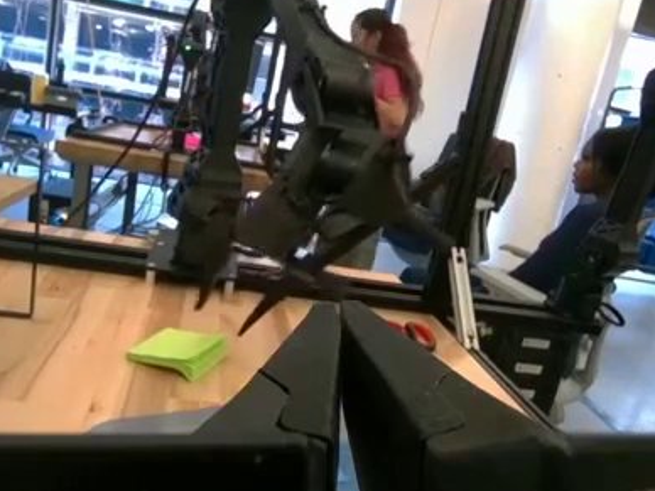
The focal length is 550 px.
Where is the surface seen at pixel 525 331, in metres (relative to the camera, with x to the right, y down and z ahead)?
(0.304, 0.132, 0.873)

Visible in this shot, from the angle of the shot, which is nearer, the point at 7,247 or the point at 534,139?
the point at 7,247

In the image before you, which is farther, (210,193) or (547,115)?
(547,115)

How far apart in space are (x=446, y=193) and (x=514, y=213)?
11.129 feet

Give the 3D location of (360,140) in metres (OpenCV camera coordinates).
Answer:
(0.028, -0.093, 0.484)

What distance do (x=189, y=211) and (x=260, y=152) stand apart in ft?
5.339

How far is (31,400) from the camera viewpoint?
42.2cm

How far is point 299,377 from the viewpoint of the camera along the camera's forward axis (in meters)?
0.073

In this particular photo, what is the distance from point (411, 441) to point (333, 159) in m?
0.417

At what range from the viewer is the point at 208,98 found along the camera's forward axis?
2.290 ft

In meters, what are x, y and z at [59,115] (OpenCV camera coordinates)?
(-1.890, -0.918, 3.685)

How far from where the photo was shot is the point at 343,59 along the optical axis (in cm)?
52.8

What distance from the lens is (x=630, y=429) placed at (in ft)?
8.706

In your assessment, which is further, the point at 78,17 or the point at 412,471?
the point at 78,17

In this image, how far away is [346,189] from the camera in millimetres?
463

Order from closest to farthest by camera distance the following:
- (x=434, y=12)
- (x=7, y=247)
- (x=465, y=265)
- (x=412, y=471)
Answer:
(x=412, y=471) < (x=7, y=247) < (x=465, y=265) < (x=434, y=12)

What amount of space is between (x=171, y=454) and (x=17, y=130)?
4.352 meters

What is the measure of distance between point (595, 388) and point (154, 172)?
2.528 meters

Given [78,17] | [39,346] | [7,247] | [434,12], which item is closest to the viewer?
[39,346]

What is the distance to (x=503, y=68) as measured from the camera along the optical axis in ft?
2.437

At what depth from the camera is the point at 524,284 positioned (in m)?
1.674

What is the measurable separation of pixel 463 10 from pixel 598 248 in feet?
13.714

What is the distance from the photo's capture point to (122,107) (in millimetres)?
3742
